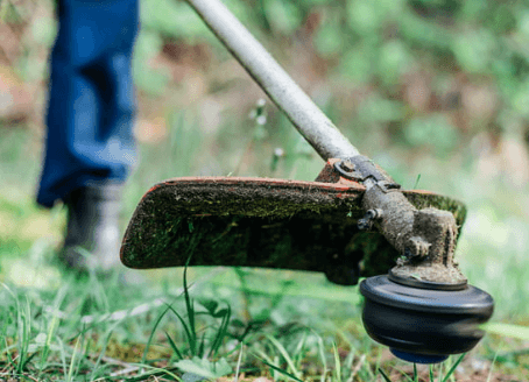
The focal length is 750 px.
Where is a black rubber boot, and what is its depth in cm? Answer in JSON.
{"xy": [92, 228], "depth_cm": 123.8}
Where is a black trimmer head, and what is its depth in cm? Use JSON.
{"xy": [424, 317], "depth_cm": 61.9}
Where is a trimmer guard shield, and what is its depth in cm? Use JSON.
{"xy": [261, 226], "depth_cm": 83.5}
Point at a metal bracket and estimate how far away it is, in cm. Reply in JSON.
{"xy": [364, 171], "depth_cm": 71.2}
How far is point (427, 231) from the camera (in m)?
0.65
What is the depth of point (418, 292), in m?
0.63
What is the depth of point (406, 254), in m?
0.66
